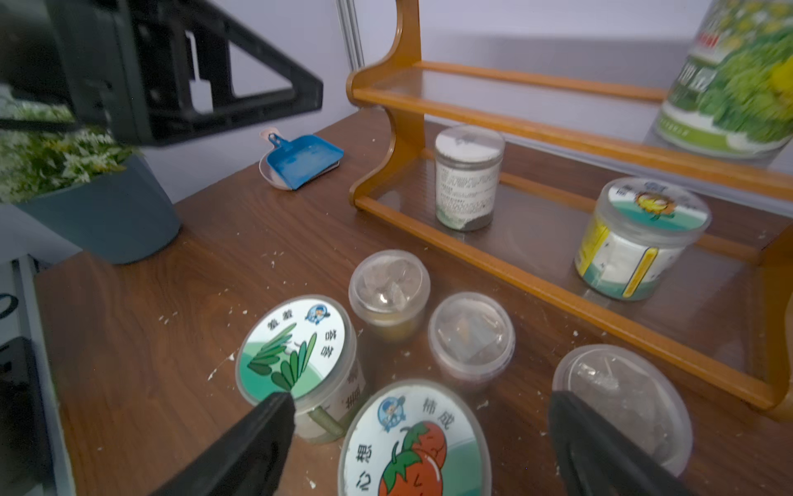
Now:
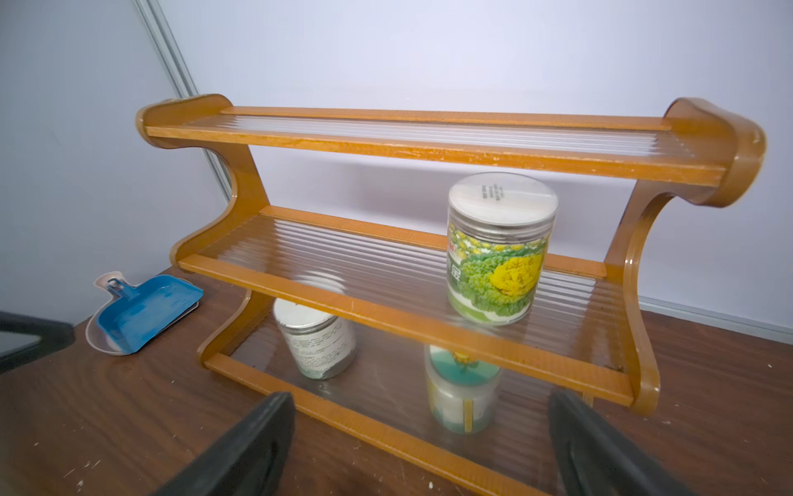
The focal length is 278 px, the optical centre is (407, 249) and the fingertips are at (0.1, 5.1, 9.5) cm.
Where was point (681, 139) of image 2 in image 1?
out of view
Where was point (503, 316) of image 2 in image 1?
[753, 142]
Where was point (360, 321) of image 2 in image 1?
[552, 141]
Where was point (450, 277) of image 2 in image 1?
[683, 95]
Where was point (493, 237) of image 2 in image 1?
out of view
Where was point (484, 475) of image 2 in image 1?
[643, 332]
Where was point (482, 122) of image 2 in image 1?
out of view
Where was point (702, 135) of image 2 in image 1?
out of view
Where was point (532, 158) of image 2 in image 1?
out of view
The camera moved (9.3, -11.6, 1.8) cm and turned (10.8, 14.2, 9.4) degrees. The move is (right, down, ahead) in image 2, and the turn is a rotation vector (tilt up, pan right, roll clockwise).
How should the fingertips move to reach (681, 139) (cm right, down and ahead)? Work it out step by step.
In image 1: out of view, so can't triangulate
Depth ≈ 18.7 cm
Right of the camera ≈ 18.4 cm
Down from the camera ≈ -7.0 cm
From the fingertips = (right, down, depth) - fingertips = (18.4, -7.0, 18.7) - (0.1, 5.1, 9.5) = (18.3, -12.1, 9.2) cm
Would the fingertips close on that exact spot? no
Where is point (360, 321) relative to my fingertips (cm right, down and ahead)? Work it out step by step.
In image 1: (552, 141)
Lens distortion: small, but non-square pixels can throw off triangulation
Depth ≈ 25.6 cm
Right of the camera ≈ -4.3 cm
Down from the camera ≈ 6.2 cm
From the fingertips = (right, down, depth) - fingertips = (-4.3, 6.2, 25.6) - (0.1, 5.1, 9.5) = (-4.4, 1.1, 16.1) cm
Would the fingertips close on that exact spot? no
